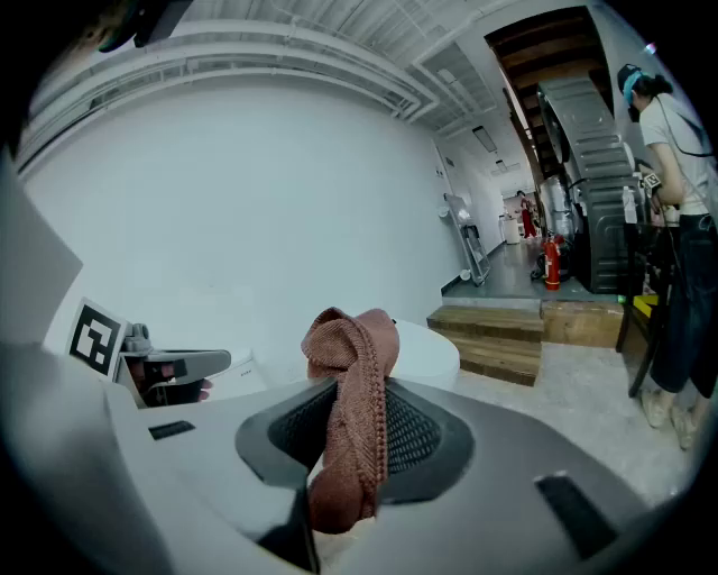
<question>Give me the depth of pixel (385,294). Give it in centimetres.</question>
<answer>About 130.0 cm.</answer>
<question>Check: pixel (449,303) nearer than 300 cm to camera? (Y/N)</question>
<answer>Y.</answer>
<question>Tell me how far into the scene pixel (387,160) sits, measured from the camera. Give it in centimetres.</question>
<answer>About 138.5 cm.</answer>
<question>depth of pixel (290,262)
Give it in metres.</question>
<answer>About 0.903 m.</answer>
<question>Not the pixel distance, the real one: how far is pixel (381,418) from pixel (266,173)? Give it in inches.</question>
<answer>About 47.2 in.</answer>
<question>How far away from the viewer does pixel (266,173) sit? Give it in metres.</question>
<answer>About 0.812 m.</answer>
